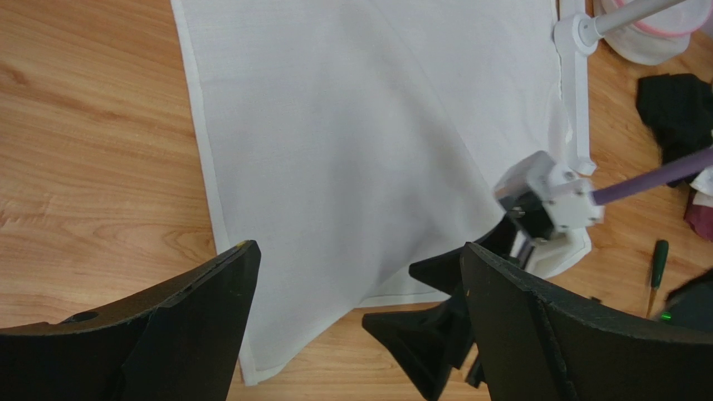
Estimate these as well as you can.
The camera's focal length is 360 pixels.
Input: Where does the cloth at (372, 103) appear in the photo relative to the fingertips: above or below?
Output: above
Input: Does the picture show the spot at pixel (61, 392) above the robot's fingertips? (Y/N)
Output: N
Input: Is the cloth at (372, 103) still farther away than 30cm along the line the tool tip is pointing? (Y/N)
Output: N
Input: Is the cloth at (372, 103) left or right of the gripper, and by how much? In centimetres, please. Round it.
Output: 1cm right
